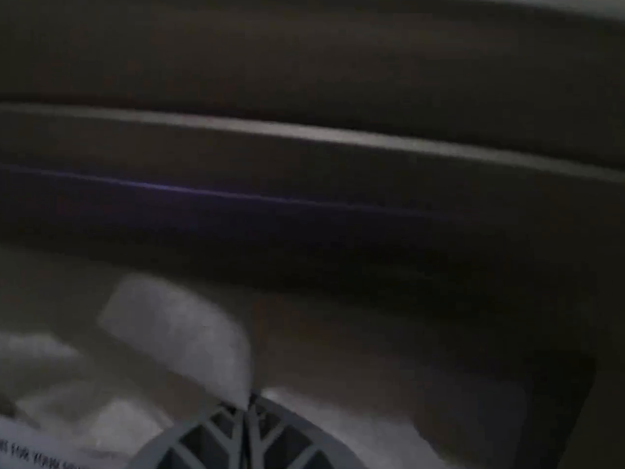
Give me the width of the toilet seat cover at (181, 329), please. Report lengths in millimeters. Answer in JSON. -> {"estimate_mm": 22}
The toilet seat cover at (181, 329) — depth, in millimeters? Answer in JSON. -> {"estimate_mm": 127}
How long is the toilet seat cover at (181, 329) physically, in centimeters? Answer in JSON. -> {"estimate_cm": 4.4}
